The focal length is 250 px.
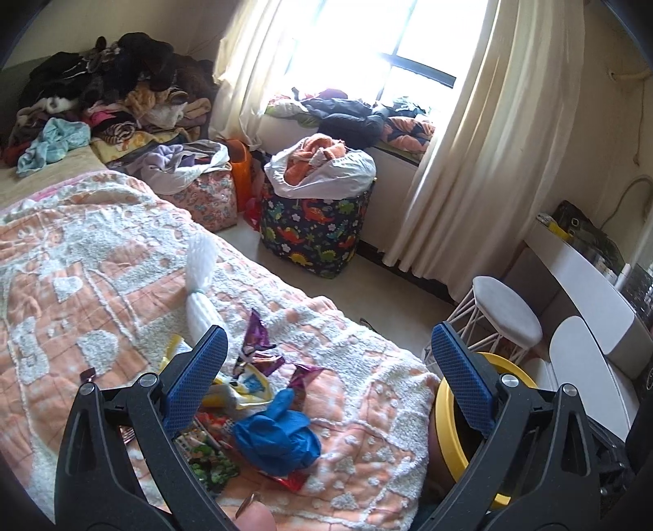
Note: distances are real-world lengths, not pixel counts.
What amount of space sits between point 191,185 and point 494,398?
125.2 centimetres

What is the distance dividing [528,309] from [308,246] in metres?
1.000

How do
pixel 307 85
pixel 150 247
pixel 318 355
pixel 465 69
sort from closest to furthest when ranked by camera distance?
pixel 318 355
pixel 150 247
pixel 465 69
pixel 307 85

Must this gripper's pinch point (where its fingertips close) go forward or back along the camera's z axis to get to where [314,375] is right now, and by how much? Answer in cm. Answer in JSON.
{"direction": "forward", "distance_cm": 9.1}

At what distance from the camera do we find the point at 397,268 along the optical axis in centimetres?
144.1

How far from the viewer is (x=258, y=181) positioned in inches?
59.57

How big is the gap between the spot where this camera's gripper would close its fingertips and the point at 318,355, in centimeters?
16.5

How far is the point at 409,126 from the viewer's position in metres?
1.180

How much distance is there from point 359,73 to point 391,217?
4.547ft

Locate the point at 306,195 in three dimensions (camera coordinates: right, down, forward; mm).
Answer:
(-81, -266, 1001)

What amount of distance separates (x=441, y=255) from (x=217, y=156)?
1295mm

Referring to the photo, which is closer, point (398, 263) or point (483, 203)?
point (483, 203)

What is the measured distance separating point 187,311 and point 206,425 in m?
0.118

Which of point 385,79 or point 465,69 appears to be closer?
point 465,69

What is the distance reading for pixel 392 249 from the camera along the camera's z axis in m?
1.275

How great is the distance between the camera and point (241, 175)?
1.359 meters

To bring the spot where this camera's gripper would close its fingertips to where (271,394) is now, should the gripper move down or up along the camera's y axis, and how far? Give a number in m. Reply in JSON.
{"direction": "down", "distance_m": 0.084}

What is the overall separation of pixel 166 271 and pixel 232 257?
0.106 meters

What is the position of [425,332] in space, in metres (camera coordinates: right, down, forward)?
(0.496, 0.361, 1.153)

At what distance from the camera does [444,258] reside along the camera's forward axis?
1.258 meters

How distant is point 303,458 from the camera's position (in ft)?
0.493

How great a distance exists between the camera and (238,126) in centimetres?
135.0

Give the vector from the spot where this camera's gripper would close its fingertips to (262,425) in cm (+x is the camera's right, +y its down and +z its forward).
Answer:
(-4.6, 8.6, 2.1)

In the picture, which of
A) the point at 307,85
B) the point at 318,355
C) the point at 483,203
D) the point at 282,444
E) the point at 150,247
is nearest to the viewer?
the point at 282,444

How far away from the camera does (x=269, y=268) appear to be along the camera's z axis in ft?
3.906

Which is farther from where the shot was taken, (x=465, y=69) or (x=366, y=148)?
(x=366, y=148)

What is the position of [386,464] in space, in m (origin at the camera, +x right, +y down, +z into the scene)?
(0.060, 0.202, 0.184)
